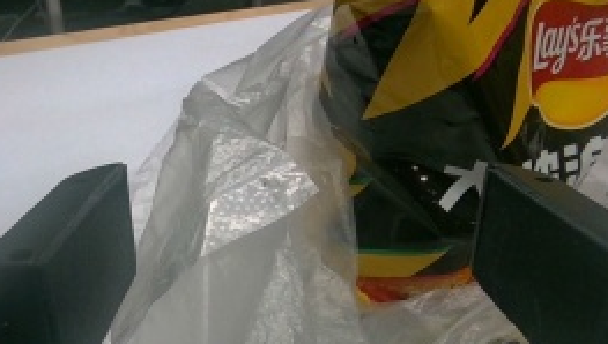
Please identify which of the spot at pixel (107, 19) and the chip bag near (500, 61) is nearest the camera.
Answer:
chip bag near (500, 61)
